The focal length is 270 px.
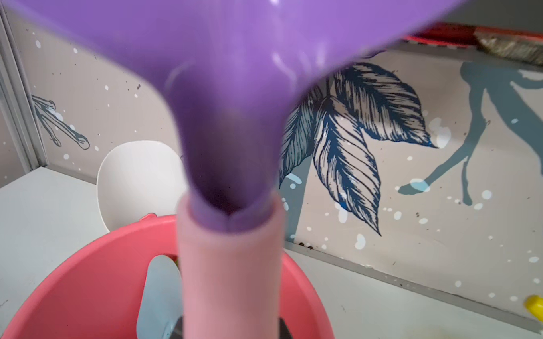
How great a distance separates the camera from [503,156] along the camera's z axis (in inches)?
16.59

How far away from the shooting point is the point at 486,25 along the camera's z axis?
8.25 inches

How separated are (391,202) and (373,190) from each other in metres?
0.03

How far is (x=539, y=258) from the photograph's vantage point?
1.540 ft

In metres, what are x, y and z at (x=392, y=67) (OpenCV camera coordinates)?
(0.162, -0.129, 0.399)

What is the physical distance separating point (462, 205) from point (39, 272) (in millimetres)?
654

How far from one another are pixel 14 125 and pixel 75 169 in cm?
14.7

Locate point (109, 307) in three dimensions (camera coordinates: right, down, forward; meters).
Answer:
(-0.146, 0.116, 0.221)

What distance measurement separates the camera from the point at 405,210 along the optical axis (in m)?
0.48

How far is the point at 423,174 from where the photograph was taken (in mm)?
453

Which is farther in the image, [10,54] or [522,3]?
[10,54]

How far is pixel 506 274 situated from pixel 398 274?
156 millimetres

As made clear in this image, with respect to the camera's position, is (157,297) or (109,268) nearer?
(109,268)

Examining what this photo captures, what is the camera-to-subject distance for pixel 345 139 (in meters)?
0.45

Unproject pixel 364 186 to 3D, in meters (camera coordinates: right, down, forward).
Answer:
(0.152, 0.028, 0.479)

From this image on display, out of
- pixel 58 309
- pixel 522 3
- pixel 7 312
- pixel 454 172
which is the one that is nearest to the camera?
pixel 58 309

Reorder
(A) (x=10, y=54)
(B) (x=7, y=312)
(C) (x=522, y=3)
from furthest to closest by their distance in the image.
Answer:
(A) (x=10, y=54)
(B) (x=7, y=312)
(C) (x=522, y=3)

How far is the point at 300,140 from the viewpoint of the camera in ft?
1.53

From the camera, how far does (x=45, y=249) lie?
0.39 meters

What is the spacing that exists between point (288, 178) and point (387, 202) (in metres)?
0.17

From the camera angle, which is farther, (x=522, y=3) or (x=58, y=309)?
(x=522, y=3)

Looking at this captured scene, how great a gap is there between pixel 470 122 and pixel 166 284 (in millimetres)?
435

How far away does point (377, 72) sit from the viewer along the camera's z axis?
1.326 ft
